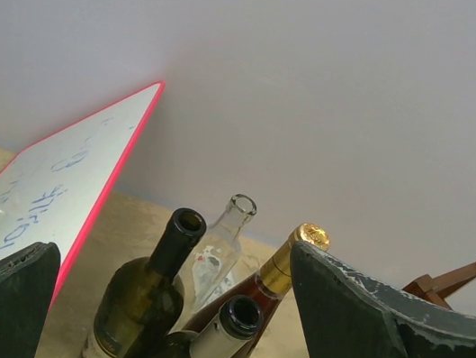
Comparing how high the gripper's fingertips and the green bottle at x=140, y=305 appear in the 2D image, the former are higher.
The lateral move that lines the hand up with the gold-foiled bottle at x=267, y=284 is 7 centimetres right.
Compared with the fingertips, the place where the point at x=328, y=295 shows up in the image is lower.
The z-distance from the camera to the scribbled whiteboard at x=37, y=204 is 40 centimetres.
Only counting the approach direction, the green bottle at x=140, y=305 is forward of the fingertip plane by 7 centimetres.
